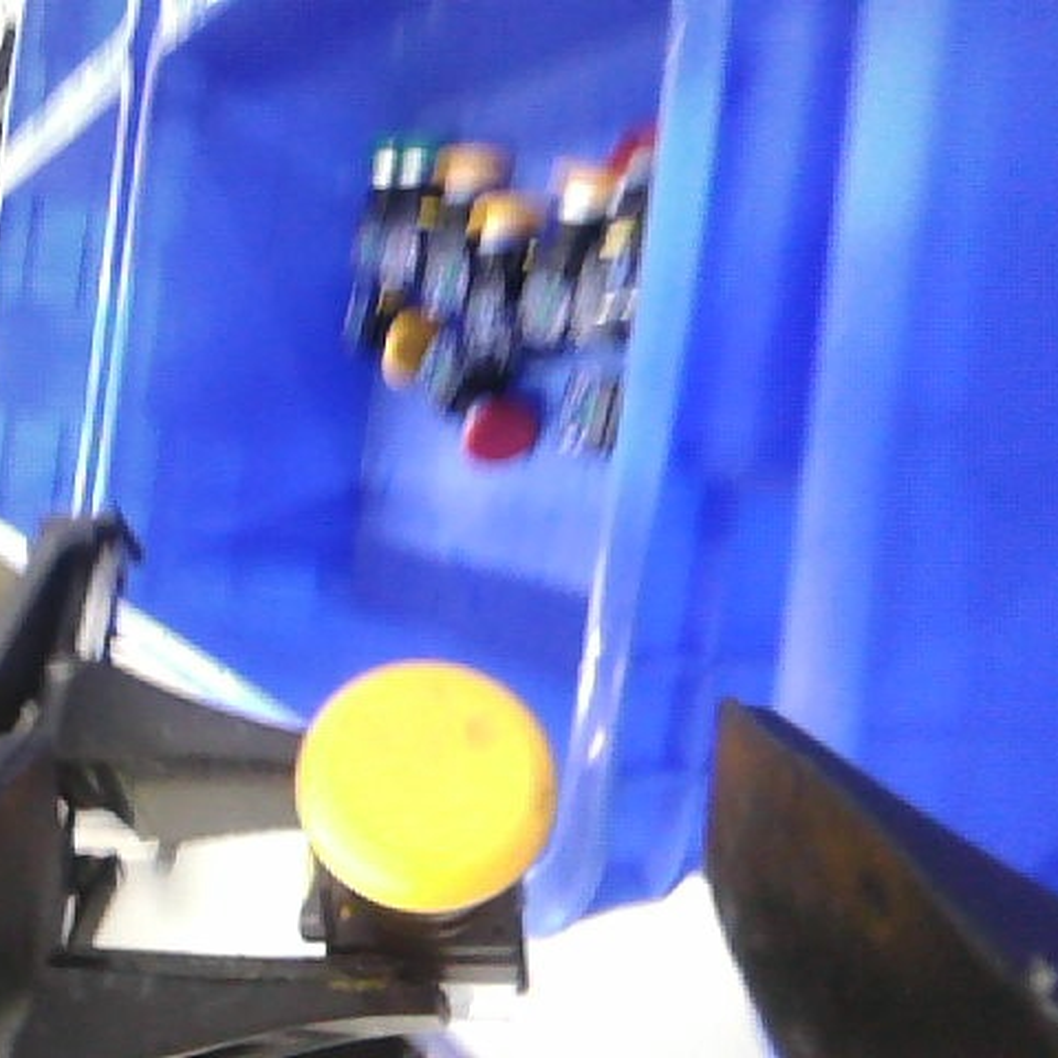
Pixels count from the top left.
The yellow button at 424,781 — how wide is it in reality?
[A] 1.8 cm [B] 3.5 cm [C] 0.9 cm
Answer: B
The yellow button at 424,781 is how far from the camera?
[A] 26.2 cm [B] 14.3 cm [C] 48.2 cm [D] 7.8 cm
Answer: B
